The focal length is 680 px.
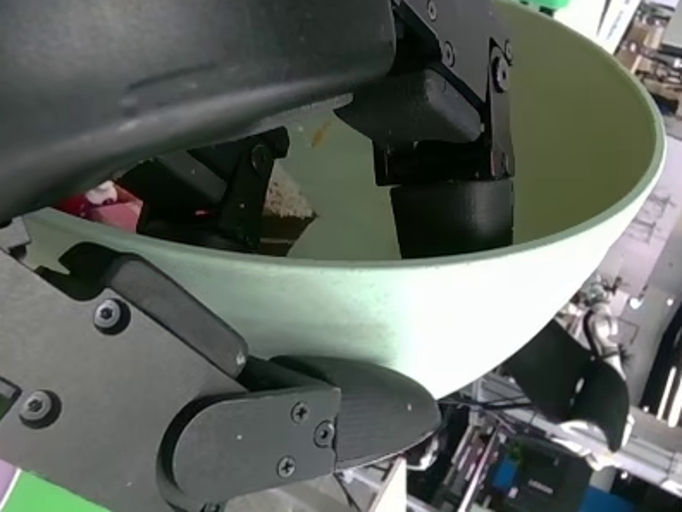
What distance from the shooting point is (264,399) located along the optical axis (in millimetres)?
107

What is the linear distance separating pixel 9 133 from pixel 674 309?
6.650m

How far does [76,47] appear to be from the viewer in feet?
0.217

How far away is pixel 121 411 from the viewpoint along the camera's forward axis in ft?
0.302

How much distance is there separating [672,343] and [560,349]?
4.475m

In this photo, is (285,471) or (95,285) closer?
(95,285)

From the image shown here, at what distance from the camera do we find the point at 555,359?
6.807ft

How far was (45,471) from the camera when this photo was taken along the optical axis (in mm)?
86

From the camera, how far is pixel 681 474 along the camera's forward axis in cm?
228.2

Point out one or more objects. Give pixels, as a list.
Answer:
- bowl [534,261]

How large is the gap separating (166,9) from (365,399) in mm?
80

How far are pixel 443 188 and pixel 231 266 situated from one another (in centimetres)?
4.9

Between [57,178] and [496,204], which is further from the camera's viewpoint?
[496,204]

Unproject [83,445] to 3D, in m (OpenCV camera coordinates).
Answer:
(-0.032, 0.024, 0.088)

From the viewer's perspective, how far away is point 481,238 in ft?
0.466

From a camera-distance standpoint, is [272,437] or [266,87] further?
[272,437]

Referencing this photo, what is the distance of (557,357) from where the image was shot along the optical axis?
2.082m

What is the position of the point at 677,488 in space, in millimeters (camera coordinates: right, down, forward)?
(1211, 839, 2298)
